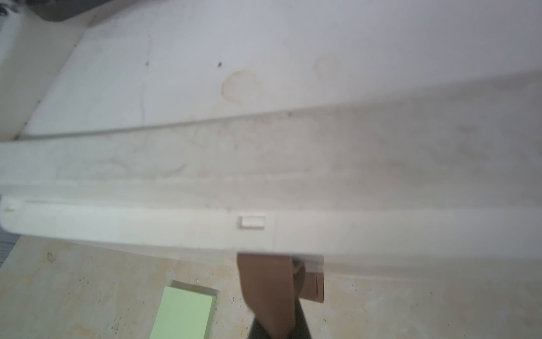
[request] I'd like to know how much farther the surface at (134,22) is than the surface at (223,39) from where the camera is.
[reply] I'd say 2.0cm.
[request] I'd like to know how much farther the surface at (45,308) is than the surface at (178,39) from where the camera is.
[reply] I'd say 28.2cm.
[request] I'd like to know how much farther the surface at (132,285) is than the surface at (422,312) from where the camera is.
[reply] I'd say 11.8cm.
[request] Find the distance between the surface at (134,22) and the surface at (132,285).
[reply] Around 35.6cm.
